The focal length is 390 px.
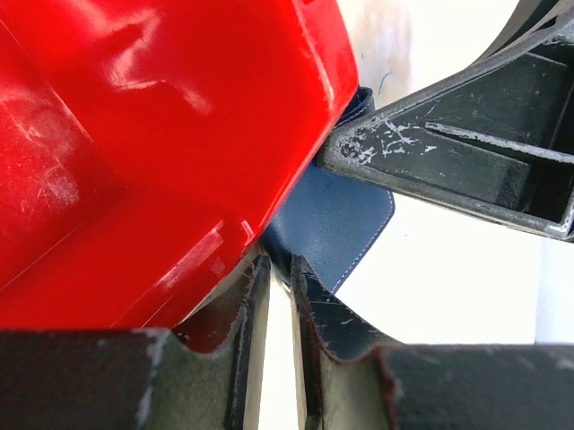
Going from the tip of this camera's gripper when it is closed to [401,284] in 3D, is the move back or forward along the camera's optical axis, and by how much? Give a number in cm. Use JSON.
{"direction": "forward", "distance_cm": 7.9}

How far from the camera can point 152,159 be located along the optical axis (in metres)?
0.111

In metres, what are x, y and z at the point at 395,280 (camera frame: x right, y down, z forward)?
(0.062, 0.038, 0.224)

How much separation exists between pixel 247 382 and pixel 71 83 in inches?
3.56

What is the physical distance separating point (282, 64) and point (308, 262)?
0.283 ft

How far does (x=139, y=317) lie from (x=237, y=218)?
35mm

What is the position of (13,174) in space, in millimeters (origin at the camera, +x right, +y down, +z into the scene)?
(-74, -11, 101)

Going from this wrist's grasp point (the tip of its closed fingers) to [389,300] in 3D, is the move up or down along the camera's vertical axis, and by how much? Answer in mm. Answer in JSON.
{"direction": "down", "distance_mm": 29}

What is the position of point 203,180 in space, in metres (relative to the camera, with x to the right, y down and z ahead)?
(-0.023, -0.010, 0.107)

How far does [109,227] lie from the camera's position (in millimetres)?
110

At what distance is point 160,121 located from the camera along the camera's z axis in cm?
10.3

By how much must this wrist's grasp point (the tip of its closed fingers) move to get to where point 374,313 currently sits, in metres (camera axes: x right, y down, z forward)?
(0.052, 0.034, 0.062)

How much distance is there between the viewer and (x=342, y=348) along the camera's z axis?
0.074m

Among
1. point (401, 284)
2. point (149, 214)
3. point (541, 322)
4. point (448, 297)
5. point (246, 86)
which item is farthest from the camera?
point (541, 322)

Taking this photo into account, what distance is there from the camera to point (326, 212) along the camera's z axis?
15.6cm

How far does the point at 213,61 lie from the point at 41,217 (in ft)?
0.220

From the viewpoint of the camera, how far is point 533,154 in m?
0.124

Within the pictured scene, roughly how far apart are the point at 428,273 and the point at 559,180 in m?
0.136

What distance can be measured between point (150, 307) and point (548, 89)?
13.8cm

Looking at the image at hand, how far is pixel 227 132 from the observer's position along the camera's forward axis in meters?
0.097

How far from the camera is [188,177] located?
10.9 cm

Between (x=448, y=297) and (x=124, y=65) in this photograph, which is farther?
(x=448, y=297)

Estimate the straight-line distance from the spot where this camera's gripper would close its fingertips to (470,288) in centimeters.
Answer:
22.3

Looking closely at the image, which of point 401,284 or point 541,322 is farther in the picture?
point 541,322

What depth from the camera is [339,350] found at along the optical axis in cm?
7.2

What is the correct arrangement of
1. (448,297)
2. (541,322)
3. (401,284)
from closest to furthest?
(401,284), (448,297), (541,322)
